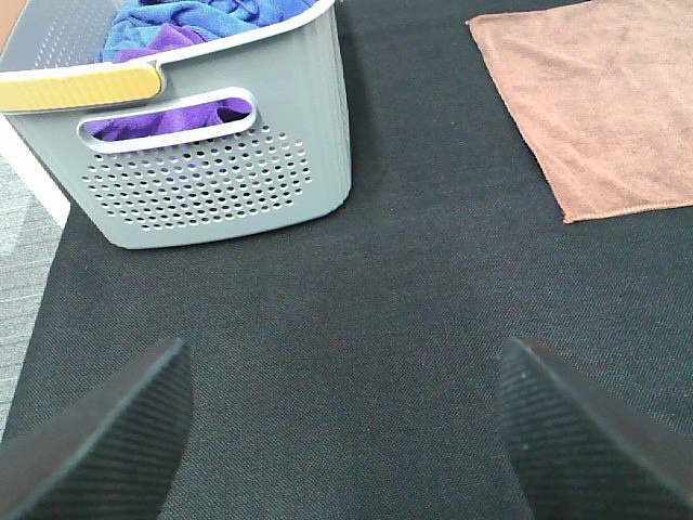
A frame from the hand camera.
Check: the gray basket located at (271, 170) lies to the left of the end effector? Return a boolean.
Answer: True
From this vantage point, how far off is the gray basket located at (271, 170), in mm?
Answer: The camera is 413 millimetres from the gray basket located at (271, 170).
